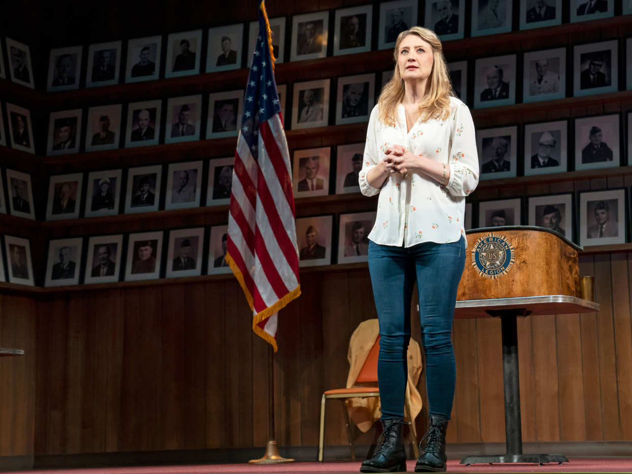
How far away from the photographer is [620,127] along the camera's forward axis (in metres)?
10.4

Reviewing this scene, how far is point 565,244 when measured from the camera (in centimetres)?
733

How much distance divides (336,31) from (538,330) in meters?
2.65

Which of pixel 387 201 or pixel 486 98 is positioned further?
pixel 486 98

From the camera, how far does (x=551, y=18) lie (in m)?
10.7

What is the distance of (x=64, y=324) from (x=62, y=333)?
0.22 ft

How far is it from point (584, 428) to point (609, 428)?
16 centimetres

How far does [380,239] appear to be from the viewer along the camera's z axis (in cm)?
502

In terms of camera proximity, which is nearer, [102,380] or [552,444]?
[552,444]

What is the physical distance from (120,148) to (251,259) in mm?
1975

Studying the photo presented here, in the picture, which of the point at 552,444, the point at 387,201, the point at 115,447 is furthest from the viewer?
the point at 115,447

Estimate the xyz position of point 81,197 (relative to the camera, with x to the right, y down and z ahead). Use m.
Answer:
(-1.68, -0.29, 12.66)

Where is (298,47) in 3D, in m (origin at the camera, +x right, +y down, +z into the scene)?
(-0.12, -1.28, 11.93)

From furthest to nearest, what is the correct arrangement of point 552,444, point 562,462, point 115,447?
1. point 115,447
2. point 552,444
3. point 562,462

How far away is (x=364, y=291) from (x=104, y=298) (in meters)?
2.13

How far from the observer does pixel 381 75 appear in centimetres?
1158

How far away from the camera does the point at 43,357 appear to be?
12462mm

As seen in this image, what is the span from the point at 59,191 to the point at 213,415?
2211 mm

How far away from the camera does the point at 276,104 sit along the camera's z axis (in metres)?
10.8

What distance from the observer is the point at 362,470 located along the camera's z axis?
15.5 feet

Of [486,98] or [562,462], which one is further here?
[486,98]

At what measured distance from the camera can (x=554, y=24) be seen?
10.6 metres

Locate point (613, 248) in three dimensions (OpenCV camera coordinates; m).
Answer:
(1.69, 0.06, 10.02)
